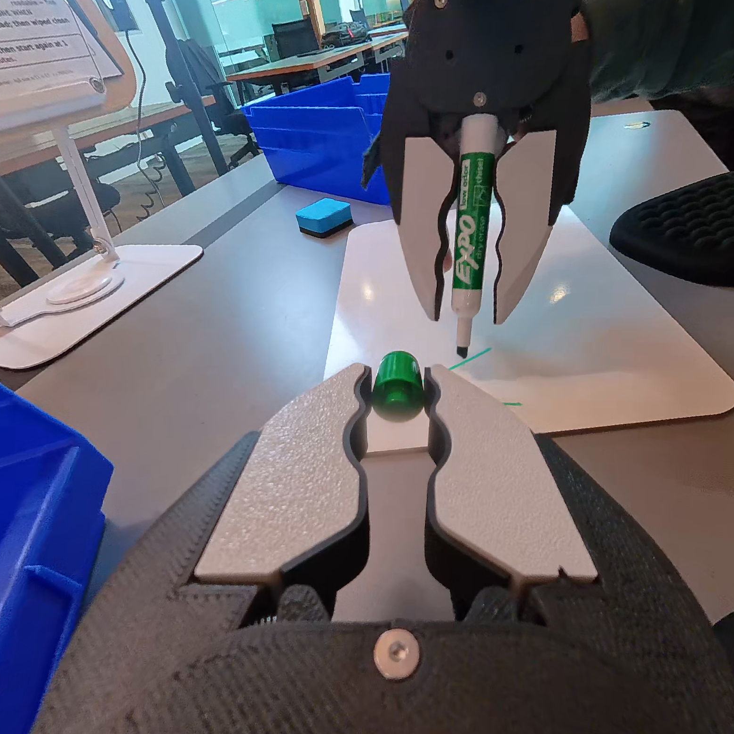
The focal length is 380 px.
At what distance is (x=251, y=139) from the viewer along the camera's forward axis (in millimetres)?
4028

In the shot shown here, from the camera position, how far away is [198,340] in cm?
32.9

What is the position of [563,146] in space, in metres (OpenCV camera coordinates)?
(0.092, -0.101, 0.176)

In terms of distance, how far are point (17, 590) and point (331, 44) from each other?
5093 millimetres

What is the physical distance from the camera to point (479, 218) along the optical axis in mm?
195

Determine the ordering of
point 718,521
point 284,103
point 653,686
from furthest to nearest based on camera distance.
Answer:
point 284,103 > point 718,521 > point 653,686

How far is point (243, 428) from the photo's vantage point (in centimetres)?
24.0

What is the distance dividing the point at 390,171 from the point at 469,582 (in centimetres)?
19.7

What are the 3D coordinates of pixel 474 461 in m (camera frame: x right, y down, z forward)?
(0.025, 0.022, 0.083)

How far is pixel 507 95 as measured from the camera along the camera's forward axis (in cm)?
17.6

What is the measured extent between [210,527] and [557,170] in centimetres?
20.2

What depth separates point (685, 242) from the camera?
0.867ft

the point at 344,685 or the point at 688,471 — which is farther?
the point at 688,471

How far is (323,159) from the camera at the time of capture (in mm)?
529

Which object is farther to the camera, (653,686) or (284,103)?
(284,103)

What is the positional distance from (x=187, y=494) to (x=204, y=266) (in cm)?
41.7

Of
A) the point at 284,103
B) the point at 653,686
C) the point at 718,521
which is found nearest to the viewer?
the point at 653,686

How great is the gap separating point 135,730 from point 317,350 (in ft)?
0.819

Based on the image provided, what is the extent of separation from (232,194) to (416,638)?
28.30 inches

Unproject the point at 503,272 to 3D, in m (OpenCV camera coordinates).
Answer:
(0.073, -0.049, 0.199)

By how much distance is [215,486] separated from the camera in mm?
81

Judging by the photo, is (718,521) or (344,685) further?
(718,521)

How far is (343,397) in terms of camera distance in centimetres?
10.8
